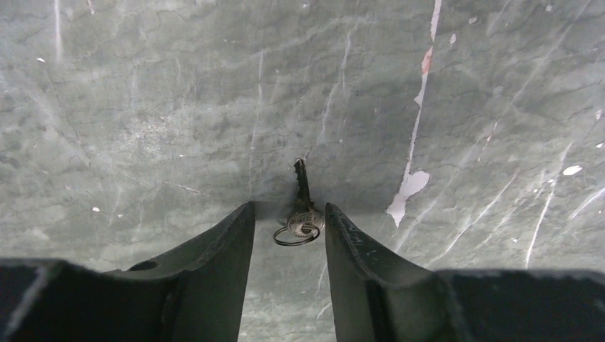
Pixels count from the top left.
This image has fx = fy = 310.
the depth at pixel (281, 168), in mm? Approx. 142 mm.
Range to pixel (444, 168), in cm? Approx. 14.7 cm.
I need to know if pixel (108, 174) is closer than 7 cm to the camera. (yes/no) No.
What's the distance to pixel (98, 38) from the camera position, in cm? Approx. 11.2 cm.
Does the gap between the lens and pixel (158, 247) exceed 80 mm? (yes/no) Yes.
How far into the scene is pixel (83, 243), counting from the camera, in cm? Approx. 15.6 cm.
